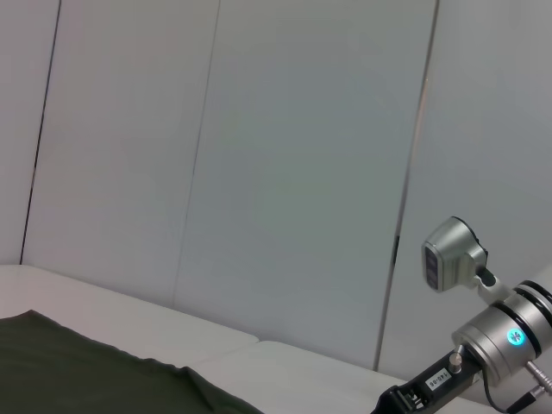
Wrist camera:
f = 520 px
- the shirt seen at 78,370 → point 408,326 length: 461 mm.
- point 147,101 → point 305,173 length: 364 mm.
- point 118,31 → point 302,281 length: 620 mm.
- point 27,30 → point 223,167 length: 518 mm.
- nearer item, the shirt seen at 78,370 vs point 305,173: The shirt seen at 78,370.
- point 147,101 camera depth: 1018 mm.
